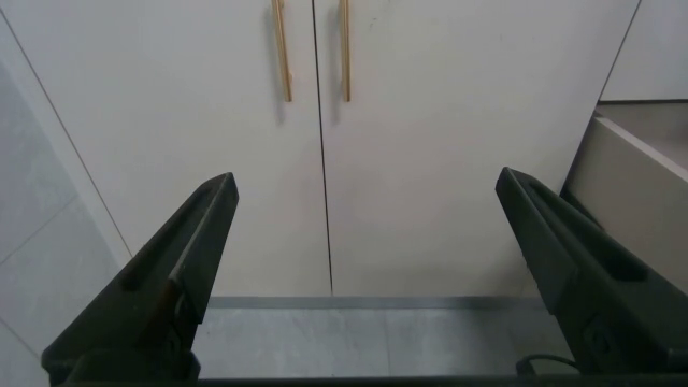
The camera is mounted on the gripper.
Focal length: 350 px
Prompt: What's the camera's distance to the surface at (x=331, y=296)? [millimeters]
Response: about 779 mm

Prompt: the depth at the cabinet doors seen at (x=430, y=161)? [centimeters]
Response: about 57.0 cm

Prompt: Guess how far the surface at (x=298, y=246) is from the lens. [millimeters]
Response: about 685 mm

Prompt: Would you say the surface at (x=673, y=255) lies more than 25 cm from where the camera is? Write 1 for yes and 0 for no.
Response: 1

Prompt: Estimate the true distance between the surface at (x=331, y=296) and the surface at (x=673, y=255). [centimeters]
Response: about 57.7 cm

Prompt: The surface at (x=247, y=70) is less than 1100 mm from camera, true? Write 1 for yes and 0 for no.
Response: 1

